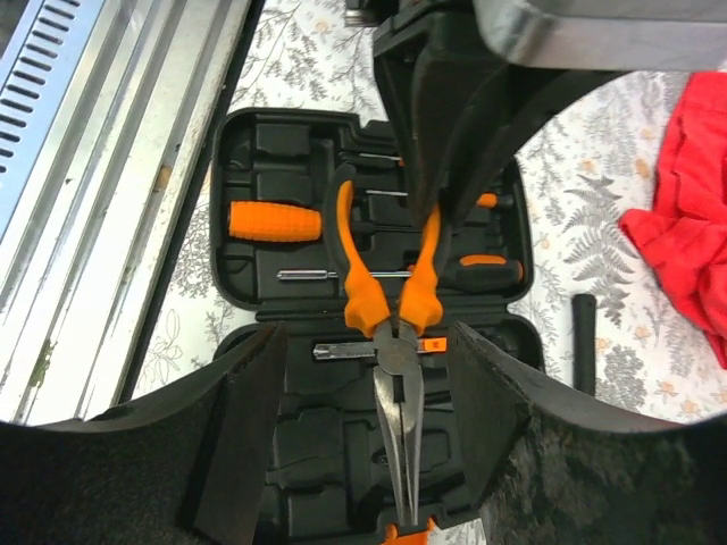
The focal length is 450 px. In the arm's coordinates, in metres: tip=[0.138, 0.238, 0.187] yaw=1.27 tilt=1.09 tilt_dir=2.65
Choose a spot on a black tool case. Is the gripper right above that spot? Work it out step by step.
Black tool case: at (326, 494)
Going straight down, the gripper lands at: (281, 348)
Offset right in the picture ≈ 0.028 m
Offset up in the picture ≈ -0.095 m
Picture right, in the arm's axes = (cos(yaw), sin(yaw)) = (cos(1.27), sin(1.27)) = (0.296, 0.955)
Picture up, in the arm's axes = (-sin(yaw), cos(yaw)) = (-0.955, 0.296)
Move = offset right · picture right + offset up · picture up = 0.028 · (0.296, 0.955) + (-0.095) · (-0.955, 0.296) = (0.099, -0.001) m
Target = tip + move = (0.138, 0.238) + (0.099, -0.001) = (0.237, 0.237) m
Length of the move = √(0.099² + (-0.001)²) = 0.099 m
Lined up (within 0.02 m)? 0.099 ≥ 0.02, so no
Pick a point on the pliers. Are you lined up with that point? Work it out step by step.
Pliers: at (398, 374)
Going straight down, the gripper lands at: (281, 348)
Offset right in the picture ≈ 0.020 m
Offset up in the picture ≈ -0.015 m
Picture right, in the arm's axes = (cos(yaw), sin(yaw)) = (cos(1.27), sin(1.27)) = (0.296, 0.955)
Picture up, in the arm's axes = (-sin(yaw), cos(yaw)) = (-0.955, 0.296)
Move = offset right · picture right + offset up · picture up = 0.020 · (0.296, 0.955) + (-0.015) · (-0.955, 0.296) = (0.020, 0.015) m
Target = tip + move = (0.138, 0.238) + (0.020, 0.015) = (0.158, 0.253) m
Length of the move = √(0.020² + 0.015²) = 0.025 m
Lined up (within 0.02 m)? 0.025 ≥ 0.02, so no
